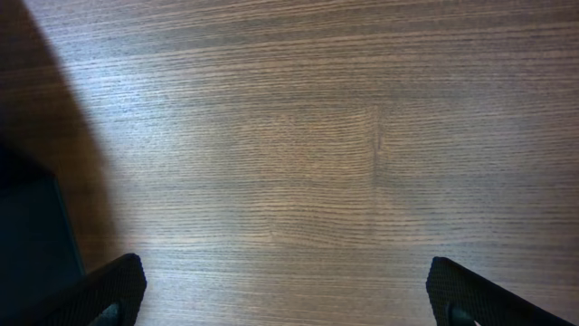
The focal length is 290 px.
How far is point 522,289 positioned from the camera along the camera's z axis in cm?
20.9

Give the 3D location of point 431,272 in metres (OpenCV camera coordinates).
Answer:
(0.046, 0.035, 0.094)

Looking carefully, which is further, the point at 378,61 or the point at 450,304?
the point at 378,61

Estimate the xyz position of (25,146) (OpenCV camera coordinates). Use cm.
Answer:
(-21.1, -1.3, 23.5)

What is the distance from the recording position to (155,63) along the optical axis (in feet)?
0.674

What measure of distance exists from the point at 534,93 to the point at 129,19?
0.267 metres

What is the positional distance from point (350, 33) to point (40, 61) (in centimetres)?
22.6

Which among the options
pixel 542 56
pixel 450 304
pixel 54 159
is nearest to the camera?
pixel 450 304

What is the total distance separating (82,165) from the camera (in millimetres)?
232

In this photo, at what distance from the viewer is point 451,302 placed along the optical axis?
82mm

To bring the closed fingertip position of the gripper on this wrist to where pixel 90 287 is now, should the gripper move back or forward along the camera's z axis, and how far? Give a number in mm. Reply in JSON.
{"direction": "back", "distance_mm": 24}

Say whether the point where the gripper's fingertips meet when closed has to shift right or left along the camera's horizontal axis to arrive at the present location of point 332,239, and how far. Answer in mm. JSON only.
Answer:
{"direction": "right", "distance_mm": 34}

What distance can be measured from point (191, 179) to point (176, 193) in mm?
17

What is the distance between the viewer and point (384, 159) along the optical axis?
200 mm

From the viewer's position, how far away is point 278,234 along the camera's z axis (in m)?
0.224

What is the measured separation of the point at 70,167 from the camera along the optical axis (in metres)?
0.234

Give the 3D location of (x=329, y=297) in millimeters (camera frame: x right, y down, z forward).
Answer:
(34, 107, 231)

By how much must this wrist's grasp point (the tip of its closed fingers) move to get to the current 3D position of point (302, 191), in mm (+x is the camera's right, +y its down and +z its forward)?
(12, -13, 118)

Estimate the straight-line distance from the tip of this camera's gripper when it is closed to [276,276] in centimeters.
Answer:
14.9

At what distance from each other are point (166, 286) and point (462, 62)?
28.0 centimetres

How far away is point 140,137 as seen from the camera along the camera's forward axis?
220 mm

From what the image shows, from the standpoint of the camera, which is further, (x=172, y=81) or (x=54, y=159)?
(x=54, y=159)

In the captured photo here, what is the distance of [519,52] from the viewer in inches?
6.89

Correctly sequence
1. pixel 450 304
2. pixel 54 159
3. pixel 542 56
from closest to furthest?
pixel 450 304, pixel 542 56, pixel 54 159

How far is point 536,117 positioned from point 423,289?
0.140 metres

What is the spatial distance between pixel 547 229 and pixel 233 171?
0.722 feet

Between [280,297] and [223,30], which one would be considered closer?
[223,30]
